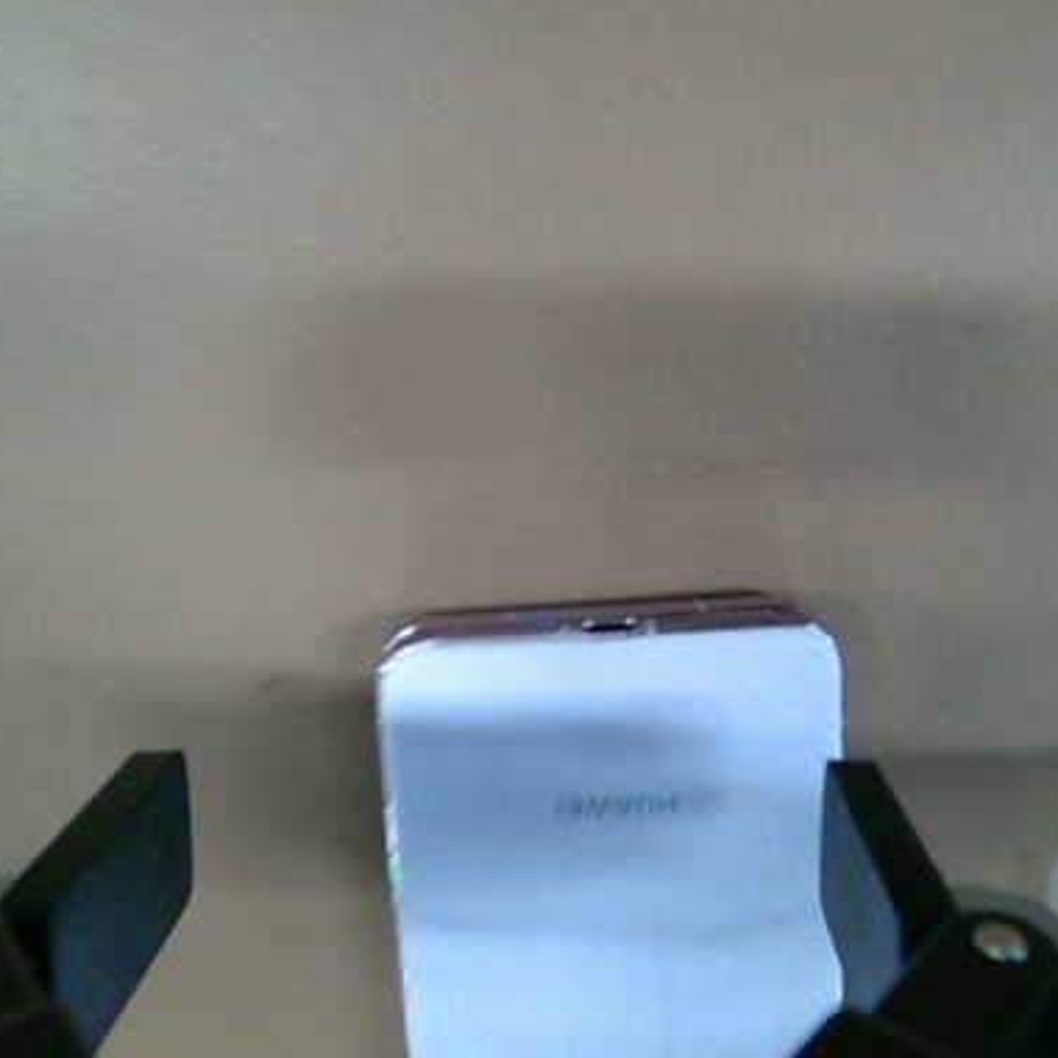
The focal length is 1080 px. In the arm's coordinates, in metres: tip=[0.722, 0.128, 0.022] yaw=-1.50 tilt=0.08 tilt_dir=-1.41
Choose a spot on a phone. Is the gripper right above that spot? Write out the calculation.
Phone: pixel (602, 767)
Going straight down, the gripper lands at: (516, 750)
Gap right in the image ≈ 0.014 m
Gap up in the image ≈ -0.004 m
Image right, in the arm's axes = (cos(yaw), sin(yaw)) = (cos(-1.50), sin(-1.50)) = (0.071, -0.997)
Image up, in the arm's axes = (-sin(yaw), cos(yaw)) = (0.997, 0.071)
Move = gap right · image right + gap up · image up = 0.014 · (0.071, -0.997) + (-0.004) · (0.997, 0.071) = (-0.003, -0.014) m
Goal = tip + move = (0.722, 0.128) + (-0.003, -0.014) = (0.719, 0.114) m
Length of the move = √((-0.003)² + (-0.014)²) = 0.014 m
Lined up (within 0.02 m)? 0.014 < 0.02, so yes
